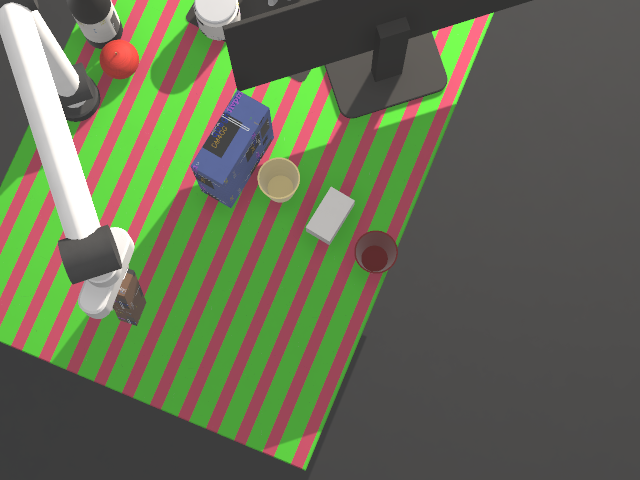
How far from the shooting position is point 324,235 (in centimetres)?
255.9

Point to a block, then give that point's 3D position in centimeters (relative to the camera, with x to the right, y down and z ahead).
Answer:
(330, 215), at (2.0, -4.6, 256.5)

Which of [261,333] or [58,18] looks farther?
[58,18]

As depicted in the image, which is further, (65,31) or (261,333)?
(65,31)

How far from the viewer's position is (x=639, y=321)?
10.996ft

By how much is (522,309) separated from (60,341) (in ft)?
4.15

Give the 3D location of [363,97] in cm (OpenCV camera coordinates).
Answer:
(8.4, -27.6, 263.5)

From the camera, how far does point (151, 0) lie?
2.68 metres

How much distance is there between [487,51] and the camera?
136.52 inches

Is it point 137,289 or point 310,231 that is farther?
point 310,231

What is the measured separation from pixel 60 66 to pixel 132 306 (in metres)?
0.44

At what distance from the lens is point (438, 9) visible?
240.5cm

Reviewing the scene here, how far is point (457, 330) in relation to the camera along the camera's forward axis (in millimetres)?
3350

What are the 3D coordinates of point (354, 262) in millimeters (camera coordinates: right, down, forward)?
(66, 43, 2593)

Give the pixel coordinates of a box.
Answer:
[233,149]

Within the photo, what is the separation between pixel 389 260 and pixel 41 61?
0.82m

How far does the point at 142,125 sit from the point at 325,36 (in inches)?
18.69

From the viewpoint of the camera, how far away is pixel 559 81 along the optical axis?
3454mm

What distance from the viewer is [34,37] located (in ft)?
6.72
